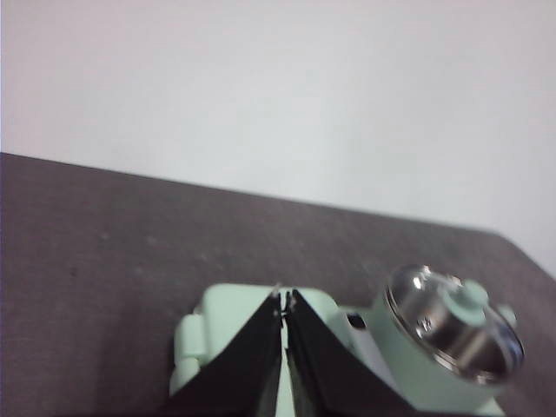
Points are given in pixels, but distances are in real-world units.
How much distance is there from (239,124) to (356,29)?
26.7cm

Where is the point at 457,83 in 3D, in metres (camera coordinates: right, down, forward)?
(0.355, -0.257, 0.815)

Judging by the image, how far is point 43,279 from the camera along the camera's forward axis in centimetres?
46.9

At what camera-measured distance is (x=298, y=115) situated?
75.9cm

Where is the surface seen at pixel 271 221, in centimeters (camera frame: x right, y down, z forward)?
(-2.5, 2.5, 75.6)

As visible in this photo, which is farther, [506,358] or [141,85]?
[141,85]

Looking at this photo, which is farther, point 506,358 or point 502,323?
point 502,323

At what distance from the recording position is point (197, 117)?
706 mm

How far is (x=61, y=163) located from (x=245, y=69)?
354mm

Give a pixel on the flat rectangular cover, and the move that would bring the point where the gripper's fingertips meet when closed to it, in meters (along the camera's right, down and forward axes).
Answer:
(234,314), offset (-0.052, 0.079, 0.286)

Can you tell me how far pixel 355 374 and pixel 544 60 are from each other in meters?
1.00

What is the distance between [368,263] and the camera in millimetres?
746

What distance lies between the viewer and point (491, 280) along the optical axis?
85.5 centimetres

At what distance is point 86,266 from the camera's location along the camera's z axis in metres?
0.51

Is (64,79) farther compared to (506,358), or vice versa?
(64,79)

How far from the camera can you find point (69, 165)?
26.81 inches

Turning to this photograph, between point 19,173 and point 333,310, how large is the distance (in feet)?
1.72

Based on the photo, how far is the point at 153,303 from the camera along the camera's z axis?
1.624ft
